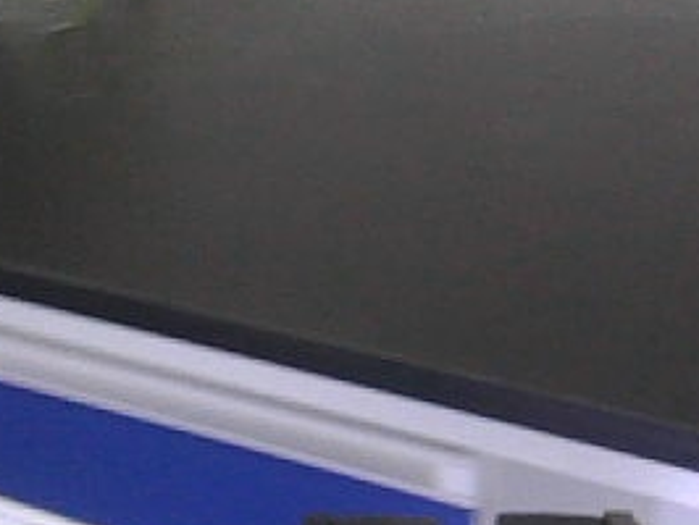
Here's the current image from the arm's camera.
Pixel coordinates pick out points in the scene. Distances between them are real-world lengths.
The distance separating the point at x=660, y=224 and the point at x=679, y=158 is roughly 10 centimetres.
The camera is separated from the point at x=660, y=224 by 76 centimetres.
The distance from the camera to the point at x=235, y=95 minus the distance to the point at x=679, y=158 comes out to 15 centimetres.
